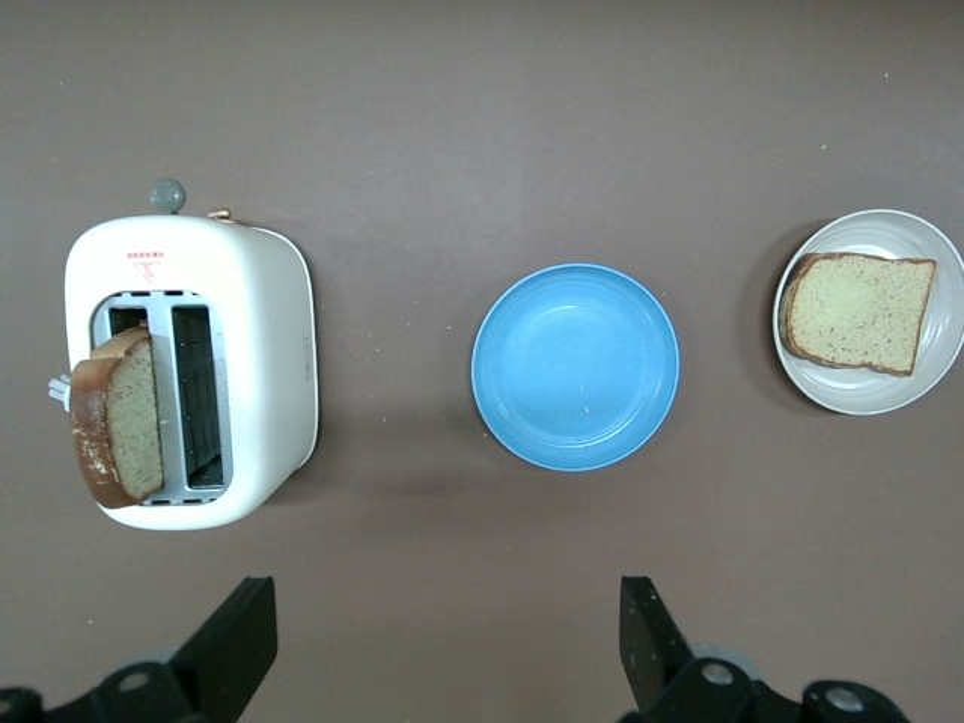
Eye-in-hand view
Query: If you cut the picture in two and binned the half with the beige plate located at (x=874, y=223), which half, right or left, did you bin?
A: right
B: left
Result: A: right
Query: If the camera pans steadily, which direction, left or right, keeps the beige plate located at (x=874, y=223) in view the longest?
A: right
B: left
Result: A: right
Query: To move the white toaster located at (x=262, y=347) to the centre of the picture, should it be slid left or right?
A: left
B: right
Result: B: right
